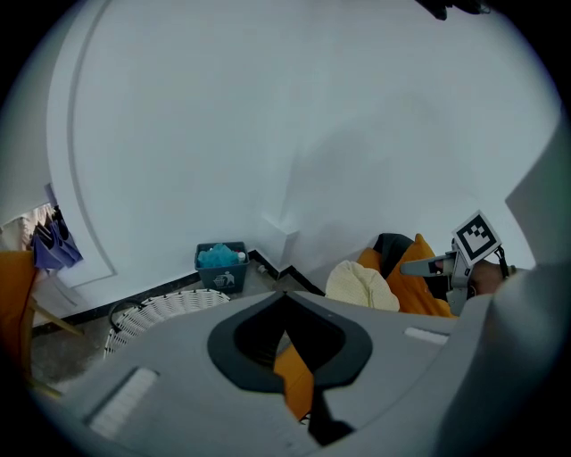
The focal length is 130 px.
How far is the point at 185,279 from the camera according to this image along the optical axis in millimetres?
655

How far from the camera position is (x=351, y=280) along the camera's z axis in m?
0.292

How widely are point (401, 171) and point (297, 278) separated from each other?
0.877 m

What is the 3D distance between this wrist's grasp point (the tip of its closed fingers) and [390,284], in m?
0.415

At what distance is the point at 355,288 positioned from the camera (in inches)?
10.76

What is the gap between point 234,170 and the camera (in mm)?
596

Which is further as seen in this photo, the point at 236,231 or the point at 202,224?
the point at 236,231

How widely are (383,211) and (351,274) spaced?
359mm

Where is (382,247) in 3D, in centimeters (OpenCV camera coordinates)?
(40.9, 8.6, 49.7)

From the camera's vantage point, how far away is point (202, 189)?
1.743 ft

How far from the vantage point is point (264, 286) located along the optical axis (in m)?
0.861

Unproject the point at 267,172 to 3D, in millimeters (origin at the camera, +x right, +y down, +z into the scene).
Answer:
(-109, -317, 742)

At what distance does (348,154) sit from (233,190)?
0.576 meters

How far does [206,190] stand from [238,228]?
30.6 cm

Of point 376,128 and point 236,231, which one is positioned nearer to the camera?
point 376,128

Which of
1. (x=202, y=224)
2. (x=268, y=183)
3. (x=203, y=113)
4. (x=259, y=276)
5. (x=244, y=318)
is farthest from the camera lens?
(x=259, y=276)

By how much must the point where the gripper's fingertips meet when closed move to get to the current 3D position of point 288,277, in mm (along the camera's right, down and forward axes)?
(12, 322, 866)

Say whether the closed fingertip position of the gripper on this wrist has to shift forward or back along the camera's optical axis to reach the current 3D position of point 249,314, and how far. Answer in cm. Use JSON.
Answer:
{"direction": "back", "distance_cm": 4.1}

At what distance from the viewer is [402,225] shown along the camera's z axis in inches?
17.49

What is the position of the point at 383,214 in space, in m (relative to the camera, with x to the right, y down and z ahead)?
(0.409, -0.054, 0.493)

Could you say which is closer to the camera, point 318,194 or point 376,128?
point 376,128

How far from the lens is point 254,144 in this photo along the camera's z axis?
23.43 inches

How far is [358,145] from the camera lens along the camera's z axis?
486 millimetres

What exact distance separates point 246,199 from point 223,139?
33.3 centimetres

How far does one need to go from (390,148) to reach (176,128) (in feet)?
2.645

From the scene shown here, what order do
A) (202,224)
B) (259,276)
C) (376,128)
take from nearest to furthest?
(376,128) < (202,224) < (259,276)

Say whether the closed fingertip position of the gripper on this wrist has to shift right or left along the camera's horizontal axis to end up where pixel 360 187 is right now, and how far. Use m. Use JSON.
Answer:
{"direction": "right", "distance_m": 0.319}
